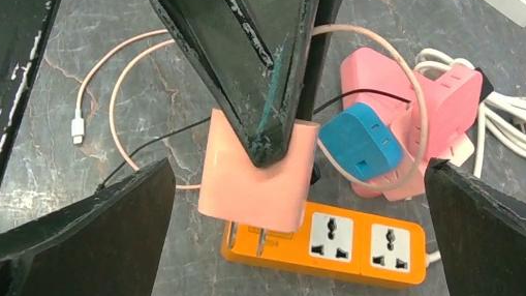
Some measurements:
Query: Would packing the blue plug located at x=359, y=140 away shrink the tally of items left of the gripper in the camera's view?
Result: no
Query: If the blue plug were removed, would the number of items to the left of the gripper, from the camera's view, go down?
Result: no
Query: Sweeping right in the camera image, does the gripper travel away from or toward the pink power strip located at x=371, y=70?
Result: toward
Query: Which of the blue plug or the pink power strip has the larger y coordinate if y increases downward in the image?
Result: the blue plug
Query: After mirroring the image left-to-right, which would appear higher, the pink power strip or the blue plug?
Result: the pink power strip
